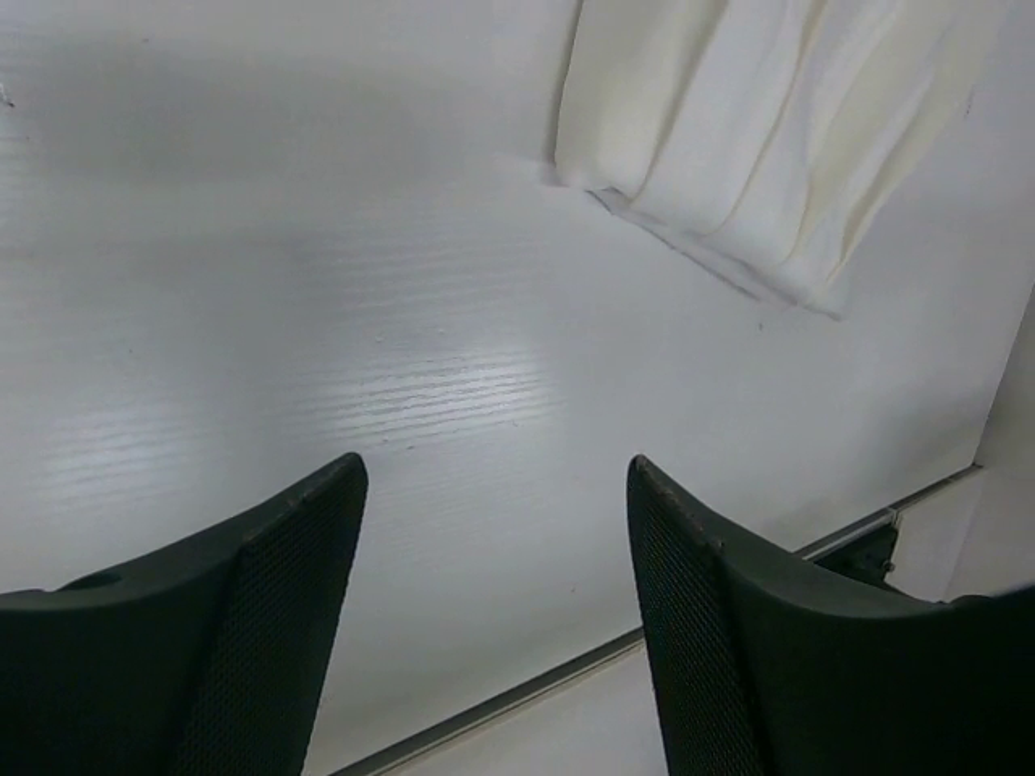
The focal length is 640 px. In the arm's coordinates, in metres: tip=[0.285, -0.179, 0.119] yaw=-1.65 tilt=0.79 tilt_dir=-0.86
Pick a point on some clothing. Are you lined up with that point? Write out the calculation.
Clothing: pixel (760, 146)
Going straight down, the gripper lands at: (332, 354)
Offset right in the image ≈ 0.188 m
Offset up in the image ≈ 0.073 m
Image right, in the arm's axes = (cos(yaw), sin(yaw)) = (cos(-1.65), sin(-1.65)) = (-0.079, -0.997)
Image up, in the arm's axes = (-sin(yaw), cos(yaw)) = (0.997, -0.079)
Move = offset right × image right + offset up × image up = 0.188 × (-0.079, -0.997) + 0.073 × (0.997, -0.079) = (0.058, -0.193) m
Target = tip + move = (0.285, -0.179) + (0.058, -0.193) = (0.343, -0.372) m
Length of the move = √(0.058² + (-0.193)²) = 0.202 m
Lined up (within 0.02 m)? 0.202 ≥ 0.02, so no
